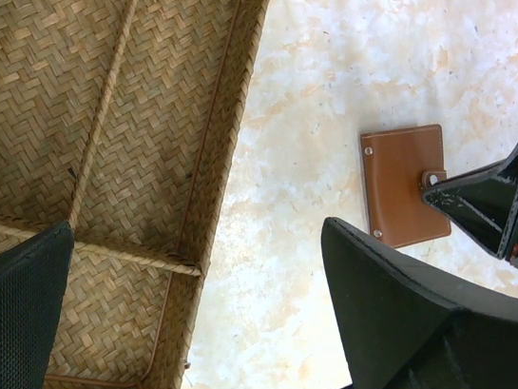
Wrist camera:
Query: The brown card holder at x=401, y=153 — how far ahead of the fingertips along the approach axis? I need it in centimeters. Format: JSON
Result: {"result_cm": 16.7}
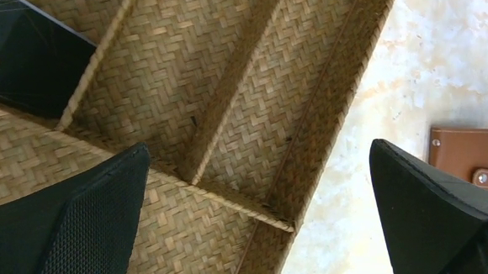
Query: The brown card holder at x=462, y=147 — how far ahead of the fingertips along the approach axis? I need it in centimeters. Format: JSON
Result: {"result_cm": 12.4}
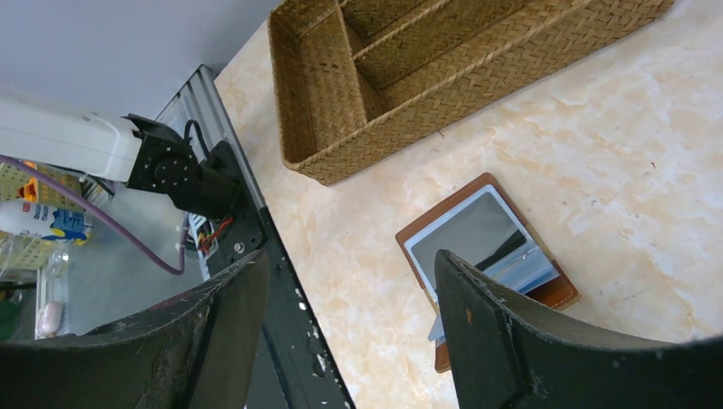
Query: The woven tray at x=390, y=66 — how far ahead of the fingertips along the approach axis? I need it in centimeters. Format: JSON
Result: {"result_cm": 27.9}
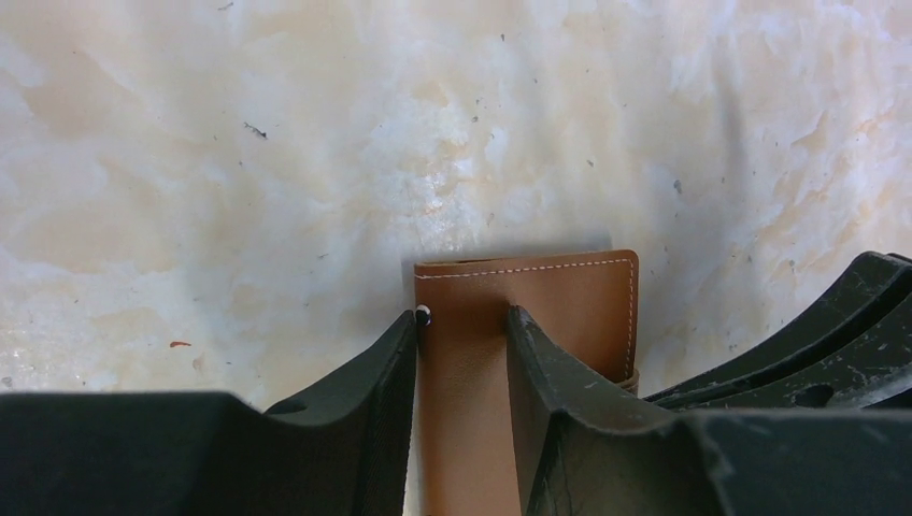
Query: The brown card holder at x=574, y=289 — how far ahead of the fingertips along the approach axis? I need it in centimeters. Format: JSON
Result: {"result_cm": 1.6}
